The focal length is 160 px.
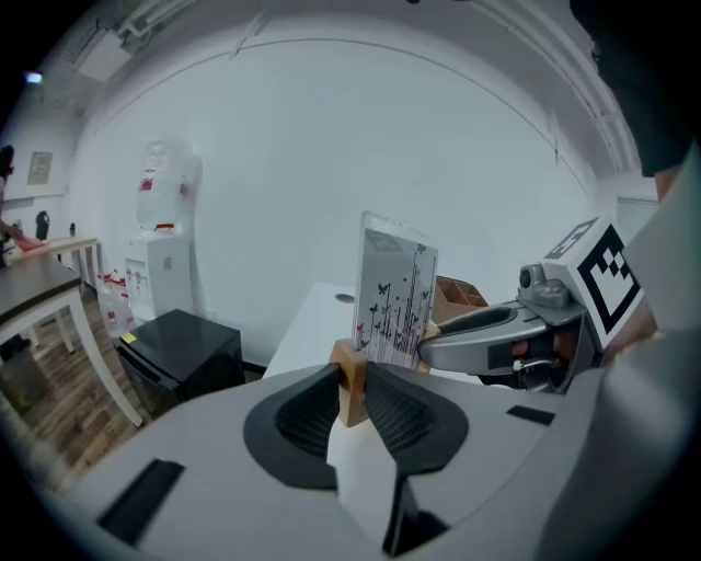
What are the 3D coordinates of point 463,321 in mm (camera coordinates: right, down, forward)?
(122, 43, 154)

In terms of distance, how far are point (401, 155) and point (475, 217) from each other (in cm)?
50.9

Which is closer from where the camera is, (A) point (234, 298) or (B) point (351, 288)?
(B) point (351, 288)

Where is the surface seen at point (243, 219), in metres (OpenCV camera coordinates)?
(-0.520, -0.302, 0.703)

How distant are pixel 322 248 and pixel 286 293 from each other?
29.6cm

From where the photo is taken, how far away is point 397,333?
119 millimetres

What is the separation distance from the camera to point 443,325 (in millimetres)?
160

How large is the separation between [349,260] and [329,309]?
0.408 metres

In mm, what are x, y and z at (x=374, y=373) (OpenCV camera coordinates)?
(15, 57, 94)

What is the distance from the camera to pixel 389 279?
0.112 meters

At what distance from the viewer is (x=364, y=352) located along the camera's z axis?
107 millimetres

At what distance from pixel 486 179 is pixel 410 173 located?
0.478m

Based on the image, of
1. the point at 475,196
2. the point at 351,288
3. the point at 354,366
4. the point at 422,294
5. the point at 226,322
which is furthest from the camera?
the point at 226,322

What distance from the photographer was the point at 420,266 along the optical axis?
12.4 centimetres

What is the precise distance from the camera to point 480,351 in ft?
0.300

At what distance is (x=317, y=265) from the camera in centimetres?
77.8

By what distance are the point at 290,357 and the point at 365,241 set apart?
0.213m

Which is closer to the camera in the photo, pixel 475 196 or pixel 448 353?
pixel 448 353

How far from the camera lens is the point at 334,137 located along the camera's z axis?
2.019 feet

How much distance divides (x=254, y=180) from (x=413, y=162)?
0.758 m

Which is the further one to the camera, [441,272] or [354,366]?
[441,272]

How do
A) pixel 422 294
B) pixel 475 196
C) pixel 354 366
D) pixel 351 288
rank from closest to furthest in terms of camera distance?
1. pixel 354 366
2. pixel 422 294
3. pixel 351 288
4. pixel 475 196

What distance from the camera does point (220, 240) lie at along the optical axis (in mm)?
723
